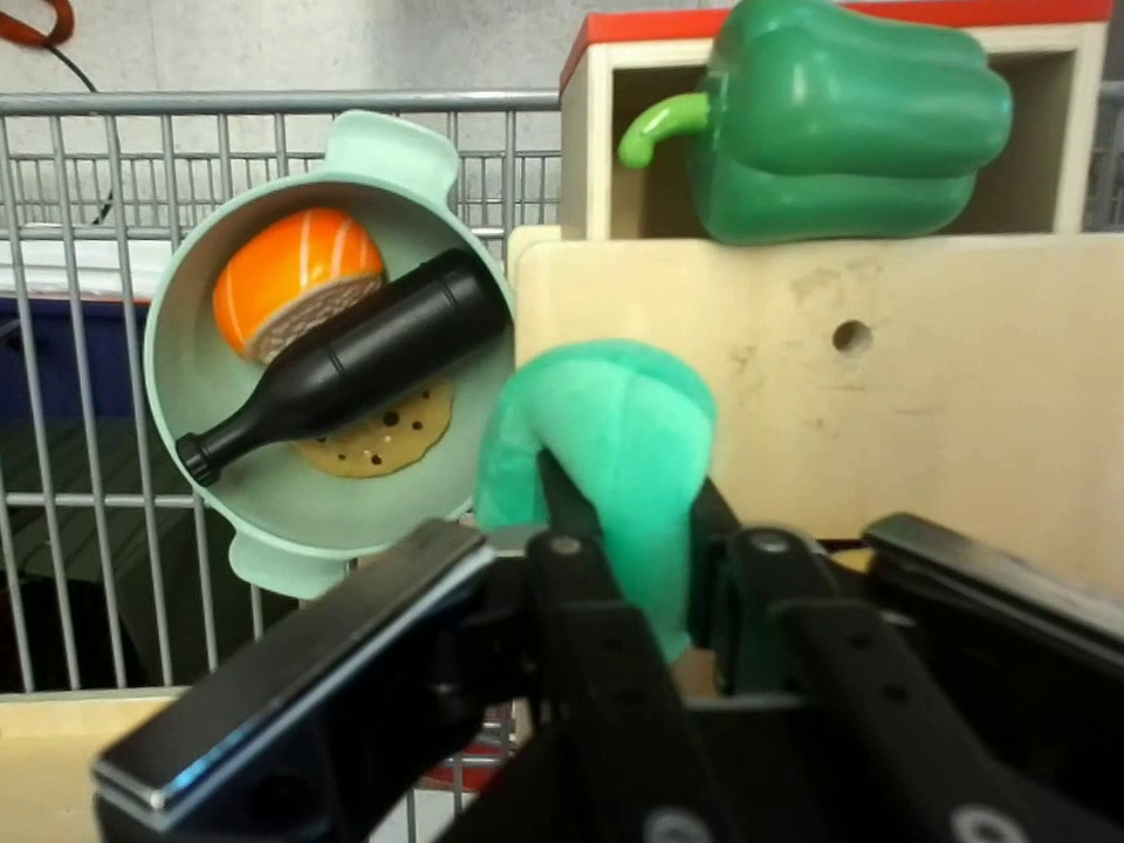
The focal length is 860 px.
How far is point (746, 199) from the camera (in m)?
0.172
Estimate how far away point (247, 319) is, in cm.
26.8
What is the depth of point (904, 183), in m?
0.172
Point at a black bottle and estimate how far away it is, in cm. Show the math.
Position in the image: (357, 360)
Opposite edges: (181, 461), (498, 284)
Size in pixels = √((498 - 181)² + (461 - 284)²) = 363 px
Real size ≈ 10.9 cm
Distance = focal length · real size / size in pixels = 860 · 10.9 / 363 = 25.8 cm
